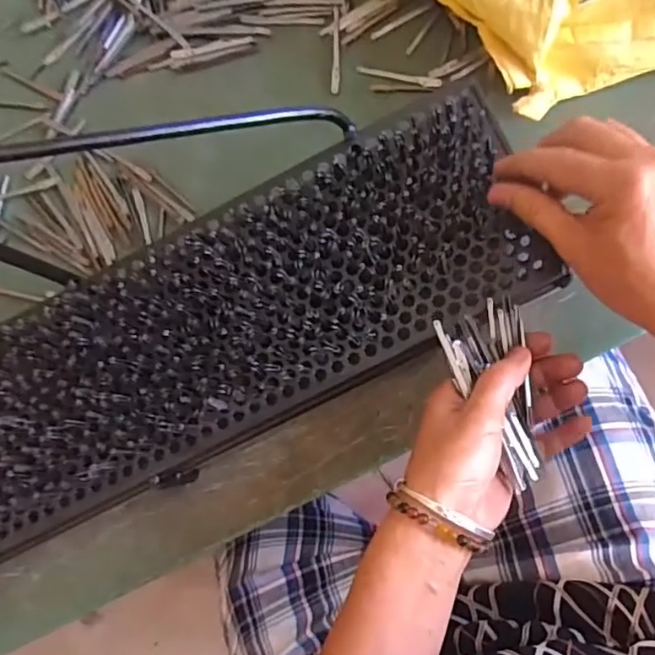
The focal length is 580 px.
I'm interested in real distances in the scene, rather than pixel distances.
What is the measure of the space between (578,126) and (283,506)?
0.318 metres

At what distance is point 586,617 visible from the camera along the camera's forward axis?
0.330m

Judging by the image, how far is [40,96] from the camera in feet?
1.808

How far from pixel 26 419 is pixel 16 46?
33.7 centimetres

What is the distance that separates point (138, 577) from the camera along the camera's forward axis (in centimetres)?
44.9

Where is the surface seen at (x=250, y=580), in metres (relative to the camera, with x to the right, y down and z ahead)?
(-0.064, 0.223, 0.503)

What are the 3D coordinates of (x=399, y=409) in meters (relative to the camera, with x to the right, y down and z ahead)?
(0.057, 0.064, 0.427)

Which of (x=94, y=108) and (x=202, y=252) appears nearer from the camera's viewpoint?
(x=202, y=252)

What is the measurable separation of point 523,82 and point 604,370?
0.227 m

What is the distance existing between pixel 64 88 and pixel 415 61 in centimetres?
29.3

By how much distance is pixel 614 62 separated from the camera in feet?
1.339

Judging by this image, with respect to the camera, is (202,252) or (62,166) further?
(62,166)

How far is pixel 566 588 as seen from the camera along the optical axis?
34.7 cm

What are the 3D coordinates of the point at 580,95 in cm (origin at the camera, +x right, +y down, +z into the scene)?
(19.0, -16.9, 42.4)

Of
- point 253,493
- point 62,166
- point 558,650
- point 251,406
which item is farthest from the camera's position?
point 62,166

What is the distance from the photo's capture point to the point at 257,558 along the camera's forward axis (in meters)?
0.520

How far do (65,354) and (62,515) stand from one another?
4.18 inches

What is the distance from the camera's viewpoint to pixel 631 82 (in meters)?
0.418

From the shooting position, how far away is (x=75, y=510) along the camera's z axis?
1.325ft

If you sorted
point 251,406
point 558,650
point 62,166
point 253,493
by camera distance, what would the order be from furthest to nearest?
point 62,166
point 253,493
point 251,406
point 558,650

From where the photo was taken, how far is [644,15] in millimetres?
390

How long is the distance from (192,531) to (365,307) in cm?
22.0

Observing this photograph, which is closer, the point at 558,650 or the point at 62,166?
the point at 558,650
